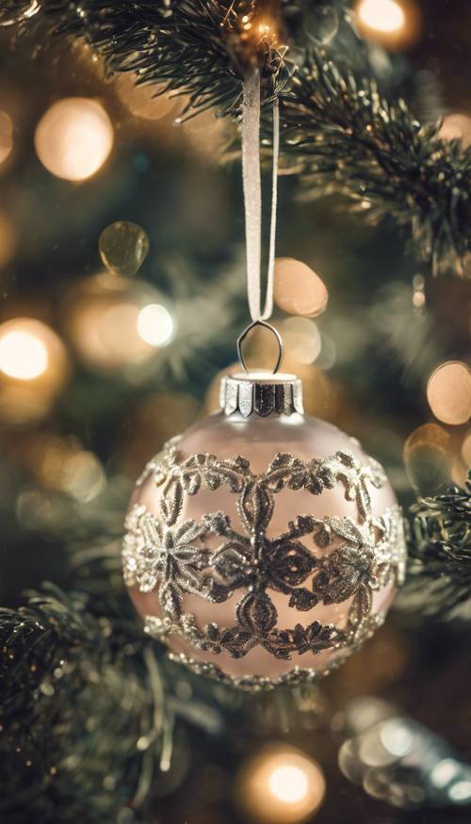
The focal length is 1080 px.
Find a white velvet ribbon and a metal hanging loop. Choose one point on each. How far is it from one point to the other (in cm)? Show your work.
White velvet ribbon: at (257, 197), depth ≈ 30.8 cm
Metal hanging loop: at (246, 333), depth ≈ 31.9 cm
Gap across the image ≈ 3.8 cm
Depth gap = 31.9 - 30.8 = 1.1 cm
Straight-line distance = √(gap across the image² + depth gap²) = √(3.8² + 1.1²) = 4.0 cm
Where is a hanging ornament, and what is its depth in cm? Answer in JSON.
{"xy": [264, 516], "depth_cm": 29.5}
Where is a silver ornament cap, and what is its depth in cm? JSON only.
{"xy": [261, 394], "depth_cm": 31.3}
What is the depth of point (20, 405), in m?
0.45
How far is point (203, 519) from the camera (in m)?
0.30
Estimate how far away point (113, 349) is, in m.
0.46
